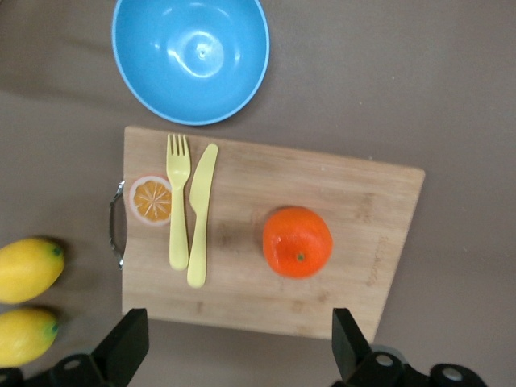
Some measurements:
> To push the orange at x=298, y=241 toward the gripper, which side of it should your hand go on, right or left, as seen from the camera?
Right.
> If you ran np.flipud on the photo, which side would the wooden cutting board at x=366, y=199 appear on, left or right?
Right.
